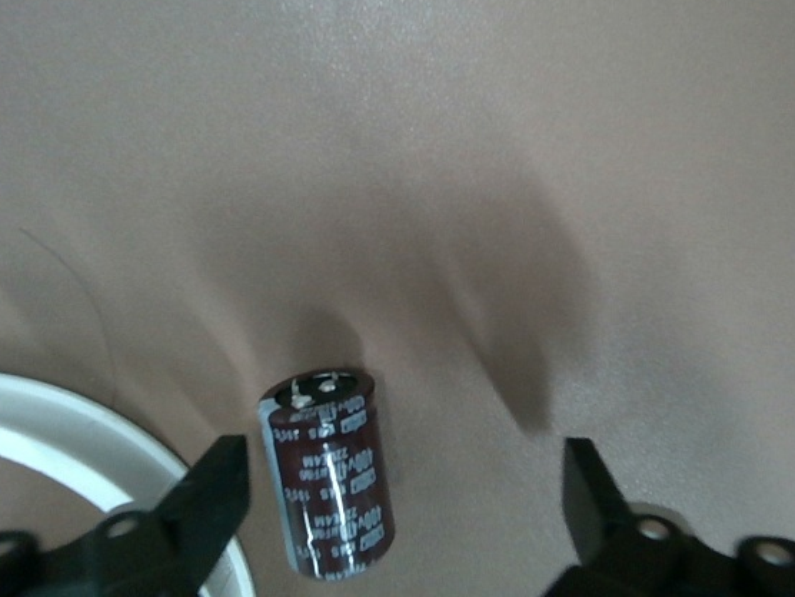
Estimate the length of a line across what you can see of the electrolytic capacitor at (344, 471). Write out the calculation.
Physical size: about 2.8 cm
Endpoints: (273, 482), (384, 466)
Size in the image = sqrt((384 - 273)^2 + (482 - 466)^2) = 112 px
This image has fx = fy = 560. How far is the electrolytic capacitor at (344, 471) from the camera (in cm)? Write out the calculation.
Depth = focal length * physical size / size in the image = 560 * 2.8 / 112 = 14.0 cm
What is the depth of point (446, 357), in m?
0.16
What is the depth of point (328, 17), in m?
0.14
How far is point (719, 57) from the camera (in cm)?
14.4
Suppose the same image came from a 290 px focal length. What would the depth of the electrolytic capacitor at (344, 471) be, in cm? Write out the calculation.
Depth = focal length * physical size / size in the image = 290 * 2.8 / 112 = 7.2 cm
